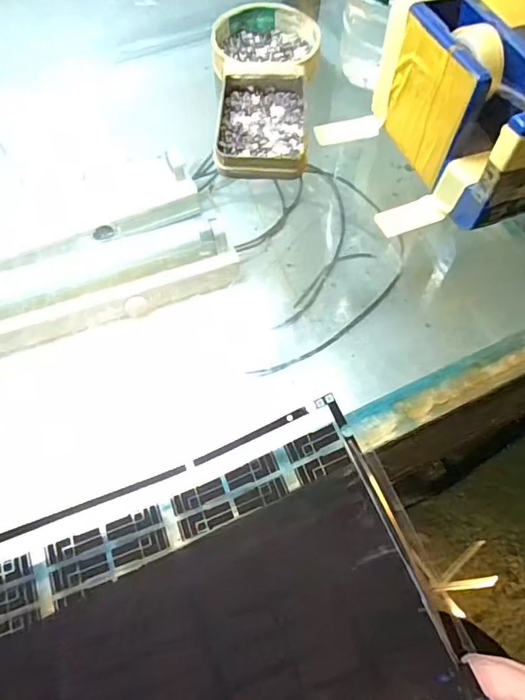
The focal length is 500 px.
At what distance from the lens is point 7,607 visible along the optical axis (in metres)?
0.22

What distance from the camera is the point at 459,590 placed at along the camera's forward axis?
0.93m

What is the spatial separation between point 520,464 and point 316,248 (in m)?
0.78

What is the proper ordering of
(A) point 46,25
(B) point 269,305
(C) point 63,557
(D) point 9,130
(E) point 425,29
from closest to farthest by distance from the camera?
(C) point 63,557
(E) point 425,29
(B) point 269,305
(A) point 46,25
(D) point 9,130

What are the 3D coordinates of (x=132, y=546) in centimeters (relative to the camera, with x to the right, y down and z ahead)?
(-5.9, 8.9, 22.7)

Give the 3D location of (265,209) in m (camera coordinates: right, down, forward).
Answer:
(0.003, -0.153, 0.550)

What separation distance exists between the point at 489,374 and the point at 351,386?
0.19m

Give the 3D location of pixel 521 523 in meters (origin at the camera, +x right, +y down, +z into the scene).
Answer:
(0.515, 0.345, 0.992)

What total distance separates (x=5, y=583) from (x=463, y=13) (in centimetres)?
39.4

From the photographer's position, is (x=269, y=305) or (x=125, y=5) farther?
(x=125, y=5)

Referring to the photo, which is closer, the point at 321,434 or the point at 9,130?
the point at 321,434

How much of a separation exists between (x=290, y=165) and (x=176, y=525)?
0.23 m

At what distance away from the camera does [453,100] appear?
283mm

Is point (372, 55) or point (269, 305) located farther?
point (269, 305)

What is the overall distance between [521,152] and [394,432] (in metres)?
0.16

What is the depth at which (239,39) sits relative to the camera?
40.4 centimetres

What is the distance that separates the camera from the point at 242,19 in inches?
15.99

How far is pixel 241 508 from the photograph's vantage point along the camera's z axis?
23.1 centimetres

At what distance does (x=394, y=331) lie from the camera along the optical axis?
47.1 cm

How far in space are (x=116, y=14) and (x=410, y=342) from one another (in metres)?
0.59

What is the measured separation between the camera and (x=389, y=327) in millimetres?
473

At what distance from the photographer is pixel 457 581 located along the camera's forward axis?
3.067ft

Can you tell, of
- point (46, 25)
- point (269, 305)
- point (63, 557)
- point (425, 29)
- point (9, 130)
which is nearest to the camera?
point (63, 557)
